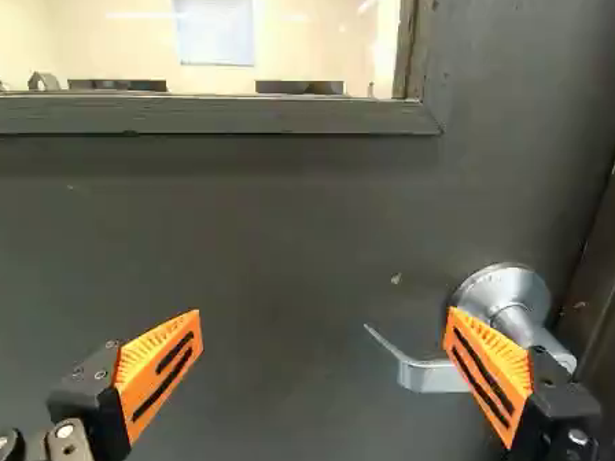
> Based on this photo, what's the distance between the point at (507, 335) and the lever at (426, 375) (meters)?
Somewhere around 0.079m.
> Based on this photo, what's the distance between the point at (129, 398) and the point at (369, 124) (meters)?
Somewhere around 0.188m.
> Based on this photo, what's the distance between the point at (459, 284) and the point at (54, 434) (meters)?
Somewhere around 0.264m.
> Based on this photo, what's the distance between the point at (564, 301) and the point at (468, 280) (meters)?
Somewhere around 0.095m.
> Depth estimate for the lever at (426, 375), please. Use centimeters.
I'd estimate 21.0cm.
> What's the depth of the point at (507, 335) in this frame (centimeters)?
23.9cm.
